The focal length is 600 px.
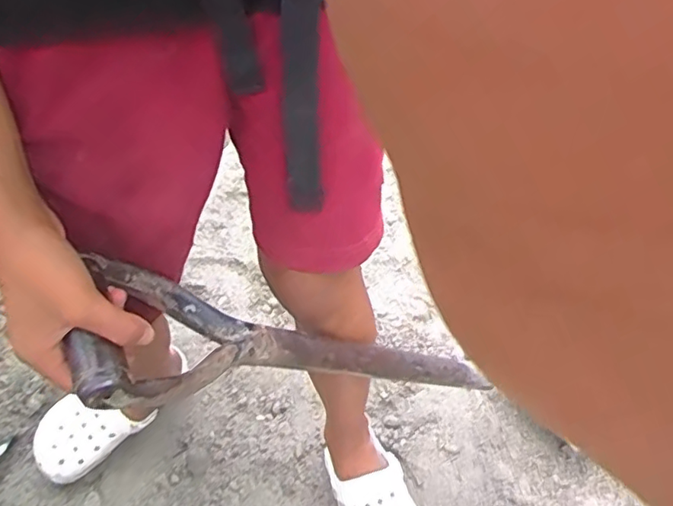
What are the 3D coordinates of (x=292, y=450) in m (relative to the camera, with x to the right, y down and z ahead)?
(-0.067, 0.303, 0.916)

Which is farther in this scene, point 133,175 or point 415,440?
point 415,440

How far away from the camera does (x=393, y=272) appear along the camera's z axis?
3.821ft

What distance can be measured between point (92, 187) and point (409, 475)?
0.651 meters

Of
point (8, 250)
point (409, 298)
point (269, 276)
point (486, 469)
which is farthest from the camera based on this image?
point (409, 298)

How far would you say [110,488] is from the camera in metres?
0.867

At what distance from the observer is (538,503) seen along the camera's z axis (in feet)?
2.737

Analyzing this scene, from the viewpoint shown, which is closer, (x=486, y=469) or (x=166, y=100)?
(x=166, y=100)

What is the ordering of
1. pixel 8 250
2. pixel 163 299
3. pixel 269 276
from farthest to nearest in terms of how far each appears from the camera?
pixel 269 276 > pixel 163 299 > pixel 8 250

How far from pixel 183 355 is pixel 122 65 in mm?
643

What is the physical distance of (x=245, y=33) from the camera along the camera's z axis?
0.363m

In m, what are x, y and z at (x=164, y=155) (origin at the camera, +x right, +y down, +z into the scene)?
(-0.118, -0.067, 0.411)

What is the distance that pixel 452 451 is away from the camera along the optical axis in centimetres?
88.6

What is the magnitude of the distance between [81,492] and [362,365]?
0.542 meters

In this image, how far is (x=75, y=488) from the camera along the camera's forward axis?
86.4cm

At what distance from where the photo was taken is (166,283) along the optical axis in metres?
0.459

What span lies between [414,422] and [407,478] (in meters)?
0.098

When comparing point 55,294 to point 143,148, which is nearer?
point 55,294

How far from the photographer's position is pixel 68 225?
39.0 centimetres

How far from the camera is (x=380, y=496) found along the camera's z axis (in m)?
0.795

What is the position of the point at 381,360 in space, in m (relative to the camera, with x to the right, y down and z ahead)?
(0.045, 0.108, 0.598)

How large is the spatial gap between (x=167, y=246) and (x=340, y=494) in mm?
498

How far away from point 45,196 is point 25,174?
2.5 cm
